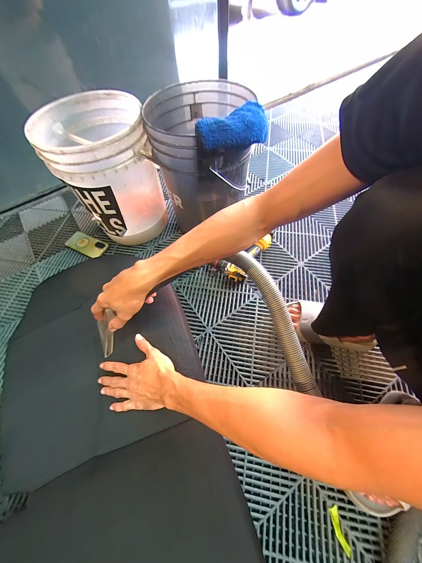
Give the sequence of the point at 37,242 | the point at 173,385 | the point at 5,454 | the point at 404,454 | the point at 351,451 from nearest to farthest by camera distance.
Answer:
the point at 404,454
the point at 351,451
the point at 173,385
the point at 5,454
the point at 37,242

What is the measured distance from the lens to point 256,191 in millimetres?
891

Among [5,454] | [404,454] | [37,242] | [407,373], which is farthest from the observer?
[37,242]

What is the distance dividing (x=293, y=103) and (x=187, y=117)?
0.976 meters

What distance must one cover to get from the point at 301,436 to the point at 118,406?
352 mm

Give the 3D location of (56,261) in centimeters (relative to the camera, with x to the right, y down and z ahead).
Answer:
(-59.0, -7.7, 76.9)

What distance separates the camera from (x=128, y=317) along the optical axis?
37.1 centimetres

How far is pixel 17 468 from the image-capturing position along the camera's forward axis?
445mm

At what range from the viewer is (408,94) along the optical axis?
16.8 centimetres

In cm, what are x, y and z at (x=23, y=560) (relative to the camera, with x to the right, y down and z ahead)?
(-33.7, 50.0, 36.0)

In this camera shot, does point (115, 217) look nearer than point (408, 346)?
No

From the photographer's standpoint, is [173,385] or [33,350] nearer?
[173,385]

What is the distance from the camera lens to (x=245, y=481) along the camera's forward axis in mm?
453

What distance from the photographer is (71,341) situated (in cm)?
51.0

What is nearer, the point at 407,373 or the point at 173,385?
the point at 173,385

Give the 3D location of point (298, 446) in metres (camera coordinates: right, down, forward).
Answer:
(0.090, 0.169, 0.207)

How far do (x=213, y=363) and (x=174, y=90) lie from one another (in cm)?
77.8

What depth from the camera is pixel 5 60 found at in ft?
2.600

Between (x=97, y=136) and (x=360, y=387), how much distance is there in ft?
3.611

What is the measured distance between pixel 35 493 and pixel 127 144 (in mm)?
781

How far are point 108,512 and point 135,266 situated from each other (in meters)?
0.421

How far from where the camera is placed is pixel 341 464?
0.602 ft

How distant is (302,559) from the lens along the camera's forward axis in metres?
0.398
